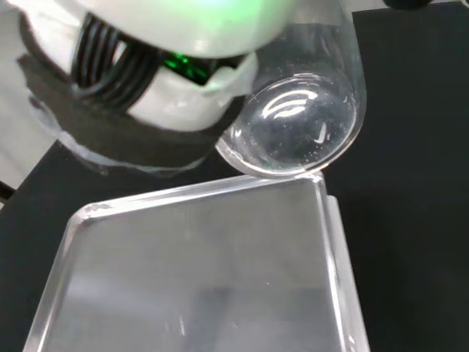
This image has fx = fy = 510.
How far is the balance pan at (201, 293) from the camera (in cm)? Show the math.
Actual size: about 19.3 cm
Opposite edges: (36, 314), (344, 272)
Size in pixels = sqrt((344 - 36)^2 + (314 - 272)^2) = 311 px
Distance = focal length * actual size / size in pixels = 510 * 19.3 / 311 = 31.6 cm
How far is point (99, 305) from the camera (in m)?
0.319
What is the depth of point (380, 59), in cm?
57.4
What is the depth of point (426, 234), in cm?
38.9
